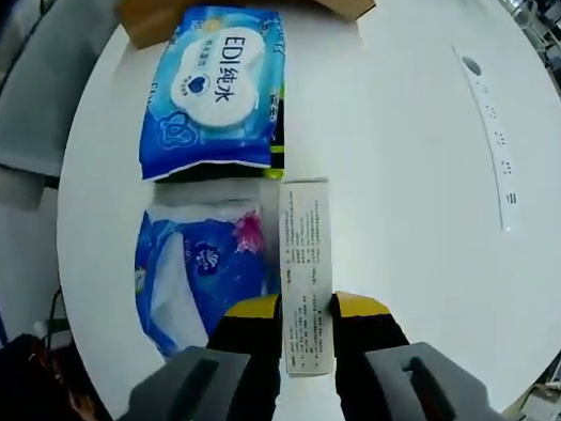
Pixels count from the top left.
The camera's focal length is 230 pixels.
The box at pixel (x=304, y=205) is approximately 3 cm in width.
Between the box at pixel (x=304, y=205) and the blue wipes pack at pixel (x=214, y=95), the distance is 11 cm.
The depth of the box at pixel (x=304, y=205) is 12 cm.
